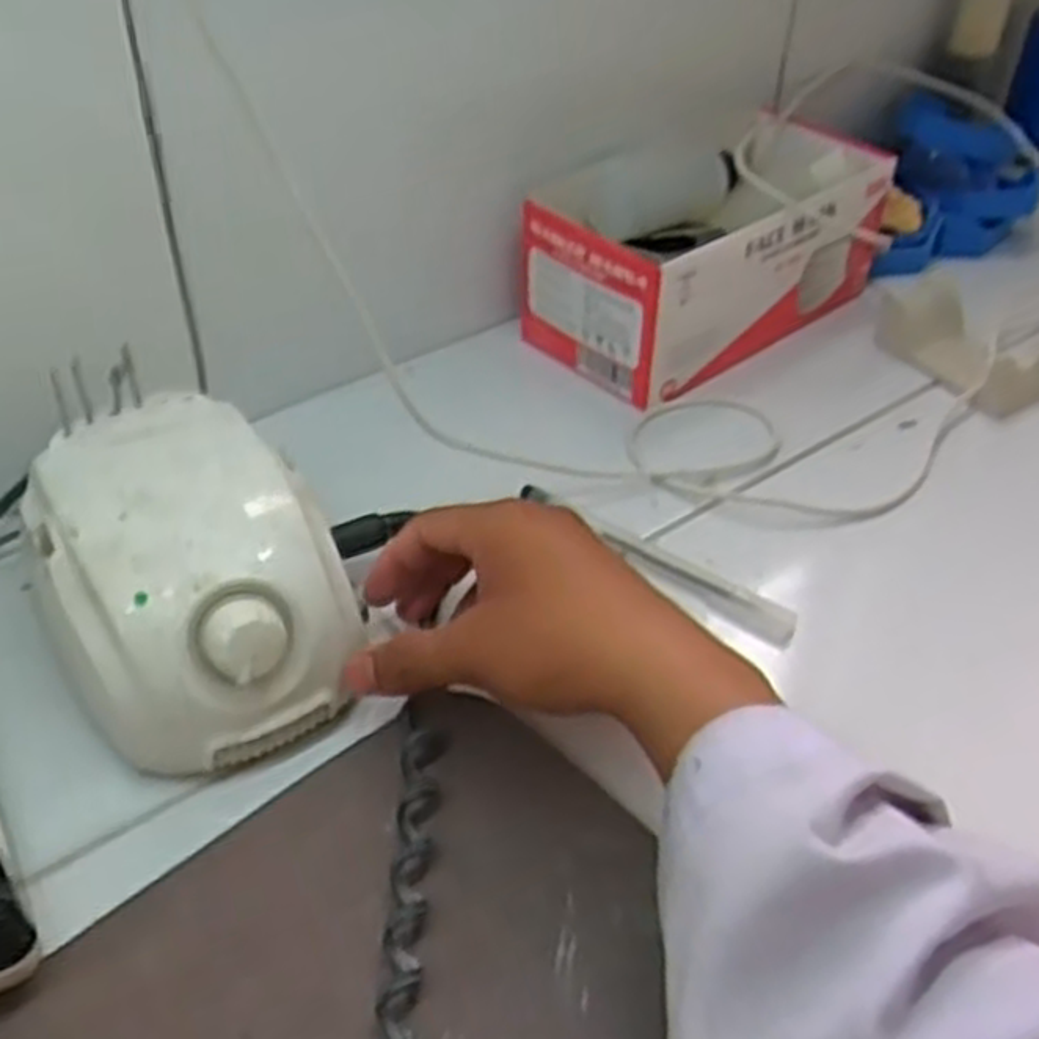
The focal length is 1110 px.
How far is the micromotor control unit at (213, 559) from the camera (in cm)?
43.3
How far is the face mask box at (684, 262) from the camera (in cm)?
64.0
